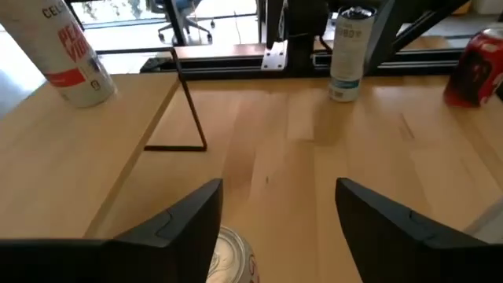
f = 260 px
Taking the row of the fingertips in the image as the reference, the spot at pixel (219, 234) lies below it.
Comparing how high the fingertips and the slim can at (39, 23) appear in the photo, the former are lower.
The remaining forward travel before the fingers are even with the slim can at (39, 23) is 15 cm.
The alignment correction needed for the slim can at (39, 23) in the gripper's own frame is 20 cm left and 8 cm up.
